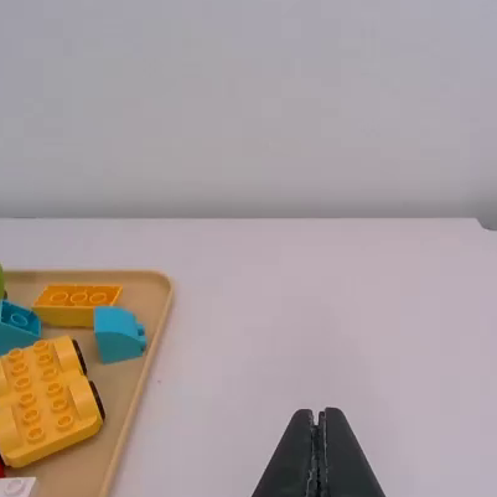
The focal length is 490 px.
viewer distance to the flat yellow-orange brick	38.9 centimeters
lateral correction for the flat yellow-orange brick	left by 18.9 centimeters
